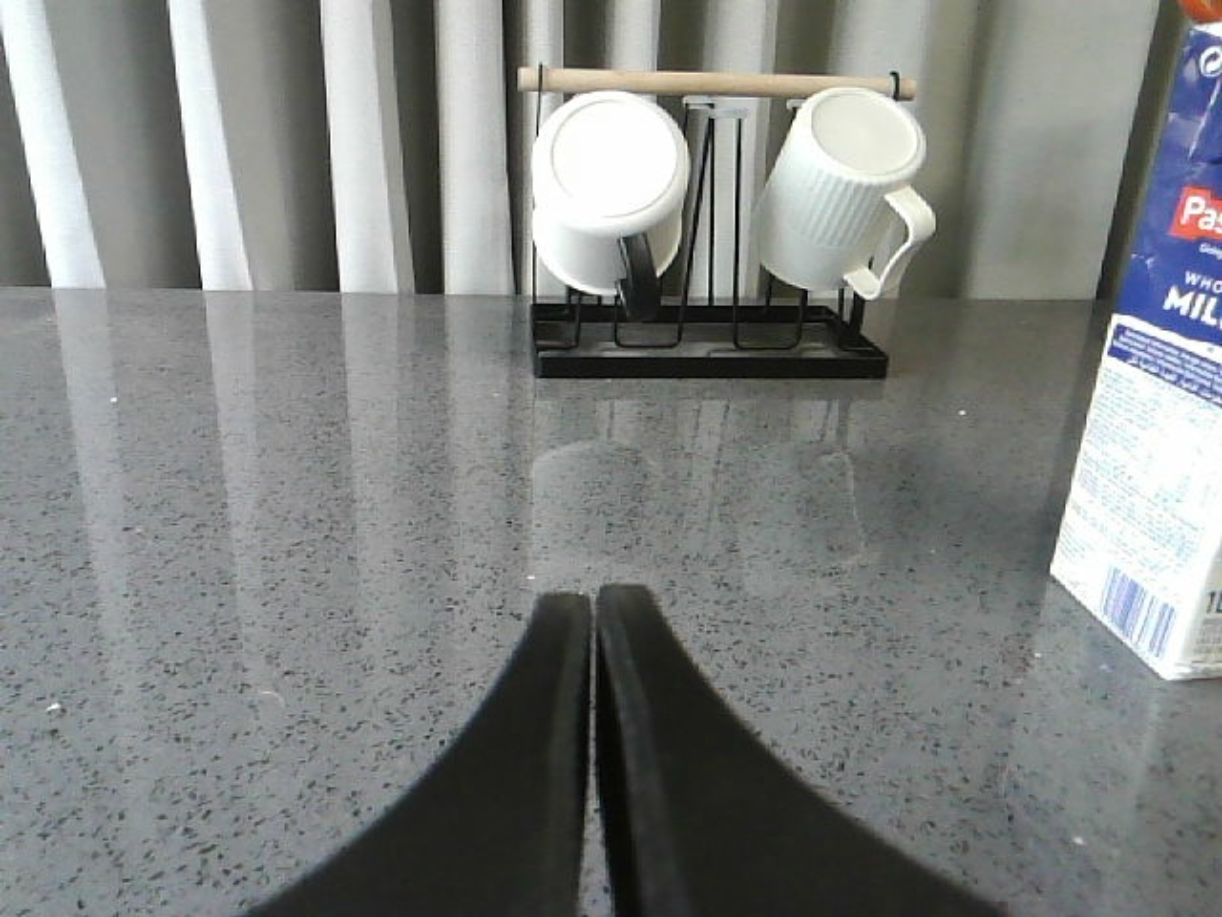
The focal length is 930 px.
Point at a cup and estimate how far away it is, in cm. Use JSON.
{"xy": [837, 190], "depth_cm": 52.0}
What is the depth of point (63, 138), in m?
0.689
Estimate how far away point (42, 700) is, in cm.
28.6
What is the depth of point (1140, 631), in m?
0.324
